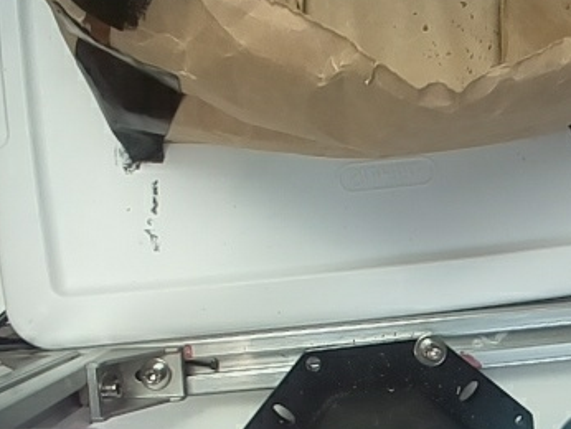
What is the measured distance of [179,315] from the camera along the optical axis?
0.270m

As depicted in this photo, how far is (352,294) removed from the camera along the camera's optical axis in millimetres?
266

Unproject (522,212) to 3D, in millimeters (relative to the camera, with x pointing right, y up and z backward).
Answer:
(119, 2, -269)

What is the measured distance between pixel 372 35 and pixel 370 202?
0.084 m

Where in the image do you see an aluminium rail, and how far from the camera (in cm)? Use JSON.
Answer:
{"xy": [570, 337], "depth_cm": 25.8}

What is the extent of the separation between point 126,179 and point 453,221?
0.544ft

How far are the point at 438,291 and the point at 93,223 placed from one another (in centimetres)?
17.6

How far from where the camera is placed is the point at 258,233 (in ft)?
0.902

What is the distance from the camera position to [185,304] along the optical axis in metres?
0.270

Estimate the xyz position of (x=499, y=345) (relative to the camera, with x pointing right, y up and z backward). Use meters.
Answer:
(0.106, -0.065, -0.260)

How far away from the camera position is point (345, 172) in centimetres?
27.7

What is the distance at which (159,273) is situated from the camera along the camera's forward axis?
10.81 inches

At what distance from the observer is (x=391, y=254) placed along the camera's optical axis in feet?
0.884

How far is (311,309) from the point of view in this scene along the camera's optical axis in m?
0.266
